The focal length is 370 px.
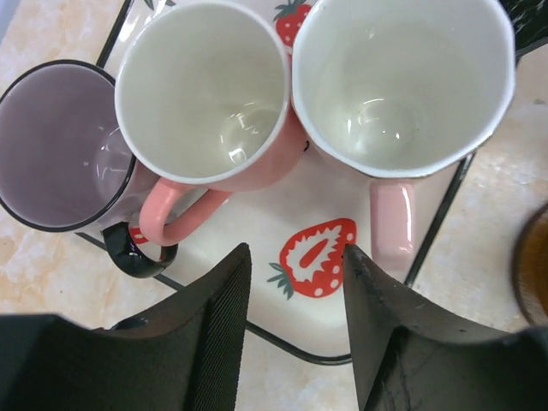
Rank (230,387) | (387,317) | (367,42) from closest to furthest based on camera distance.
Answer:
(387,317) → (230,387) → (367,42)

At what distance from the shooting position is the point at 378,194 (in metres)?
0.150

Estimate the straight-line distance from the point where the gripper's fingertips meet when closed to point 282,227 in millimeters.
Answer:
107

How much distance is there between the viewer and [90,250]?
0.952ft

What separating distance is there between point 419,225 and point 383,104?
0.267 feet

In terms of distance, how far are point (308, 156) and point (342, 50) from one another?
0.316ft

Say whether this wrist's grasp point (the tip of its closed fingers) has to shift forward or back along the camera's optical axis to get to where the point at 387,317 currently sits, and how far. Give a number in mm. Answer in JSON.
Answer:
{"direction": "back", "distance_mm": 73}

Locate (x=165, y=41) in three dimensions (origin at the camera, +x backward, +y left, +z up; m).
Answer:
(-0.175, 0.050, 0.076)

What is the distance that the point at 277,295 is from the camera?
25.3 cm

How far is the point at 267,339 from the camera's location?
0.255 meters

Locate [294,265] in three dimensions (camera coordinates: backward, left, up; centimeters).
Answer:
(-25.2, -1.5, -4.0)

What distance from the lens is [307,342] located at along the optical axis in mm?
248

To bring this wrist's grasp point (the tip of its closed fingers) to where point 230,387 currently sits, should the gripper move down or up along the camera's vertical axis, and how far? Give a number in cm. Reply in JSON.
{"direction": "down", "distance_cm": 2.8}

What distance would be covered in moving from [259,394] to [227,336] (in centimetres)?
19.1

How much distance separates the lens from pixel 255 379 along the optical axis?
0.257m

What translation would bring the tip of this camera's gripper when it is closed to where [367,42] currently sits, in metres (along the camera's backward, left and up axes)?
(-0.017, -0.034, 0.094)

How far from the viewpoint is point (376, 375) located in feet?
0.274

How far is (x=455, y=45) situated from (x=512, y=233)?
0.449 feet

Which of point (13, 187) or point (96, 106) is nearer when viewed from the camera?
point (13, 187)

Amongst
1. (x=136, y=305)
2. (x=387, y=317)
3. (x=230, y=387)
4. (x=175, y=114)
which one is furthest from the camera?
(x=136, y=305)

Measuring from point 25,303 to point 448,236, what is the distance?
0.321 meters

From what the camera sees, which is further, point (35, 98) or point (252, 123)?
point (252, 123)

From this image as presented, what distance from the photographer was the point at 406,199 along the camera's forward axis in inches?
5.78

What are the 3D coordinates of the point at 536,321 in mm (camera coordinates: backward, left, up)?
(-211, -158, -70)

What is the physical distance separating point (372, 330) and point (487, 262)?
0.181 meters

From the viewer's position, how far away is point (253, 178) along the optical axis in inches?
6.89

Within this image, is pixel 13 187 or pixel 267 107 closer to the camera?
pixel 13 187
